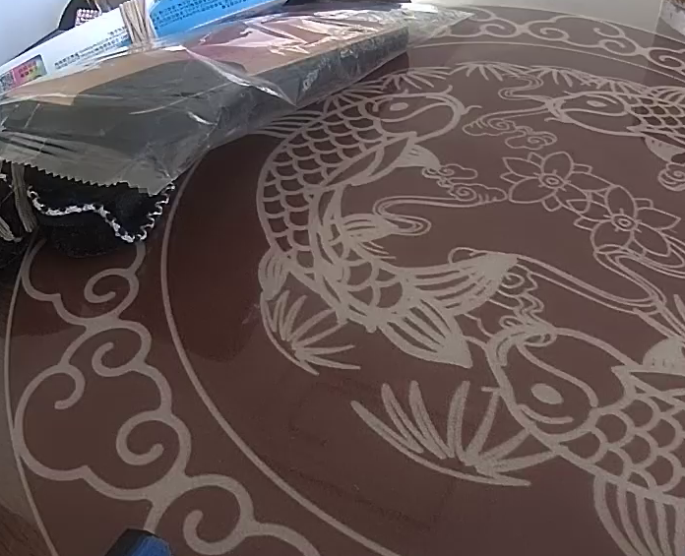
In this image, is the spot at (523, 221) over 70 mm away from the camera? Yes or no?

Yes

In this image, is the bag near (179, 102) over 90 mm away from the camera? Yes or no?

Yes

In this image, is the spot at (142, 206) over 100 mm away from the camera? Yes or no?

Yes

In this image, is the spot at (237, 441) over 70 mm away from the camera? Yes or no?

Yes

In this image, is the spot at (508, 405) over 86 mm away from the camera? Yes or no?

Yes

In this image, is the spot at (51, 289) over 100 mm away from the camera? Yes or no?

Yes

